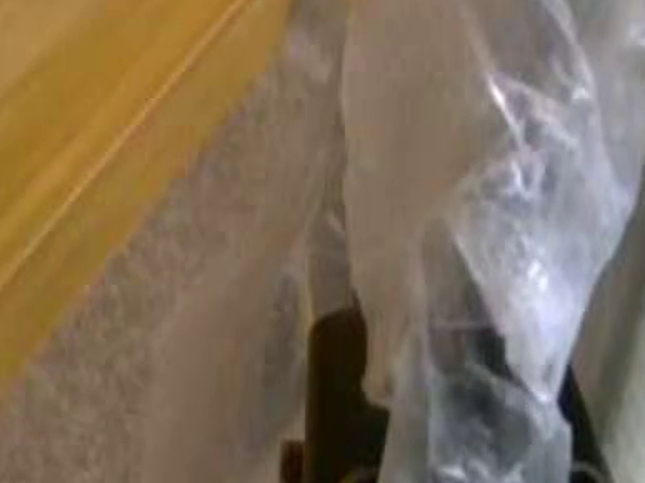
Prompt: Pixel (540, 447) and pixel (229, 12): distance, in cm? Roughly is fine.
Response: They're about 45 centimetres apart.

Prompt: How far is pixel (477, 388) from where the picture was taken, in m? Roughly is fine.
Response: It's about 0.10 metres away.

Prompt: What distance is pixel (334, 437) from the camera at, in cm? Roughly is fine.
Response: 11 centimetres.

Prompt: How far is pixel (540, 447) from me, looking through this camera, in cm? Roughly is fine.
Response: 10 centimetres from the camera.

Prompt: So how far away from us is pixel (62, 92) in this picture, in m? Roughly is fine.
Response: About 0.47 metres.

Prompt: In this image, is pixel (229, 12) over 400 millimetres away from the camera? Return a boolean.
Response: True

